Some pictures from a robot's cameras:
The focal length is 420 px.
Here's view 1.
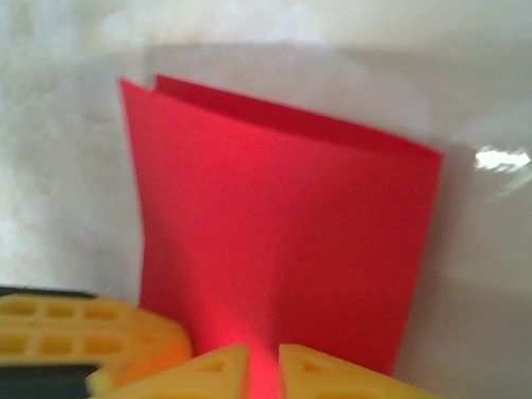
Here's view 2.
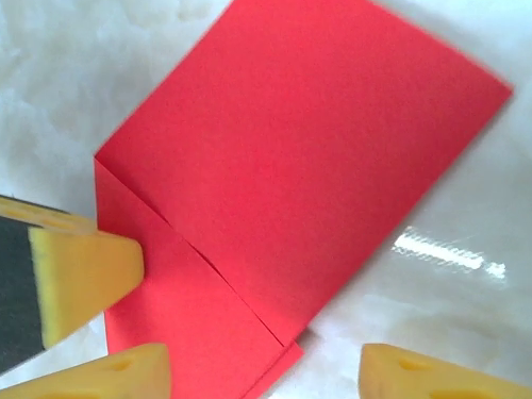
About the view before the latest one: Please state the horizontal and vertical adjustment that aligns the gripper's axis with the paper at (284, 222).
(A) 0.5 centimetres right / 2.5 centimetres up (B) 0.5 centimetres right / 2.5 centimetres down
(A)

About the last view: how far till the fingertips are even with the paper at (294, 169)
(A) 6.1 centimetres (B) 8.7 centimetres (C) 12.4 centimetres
(A)

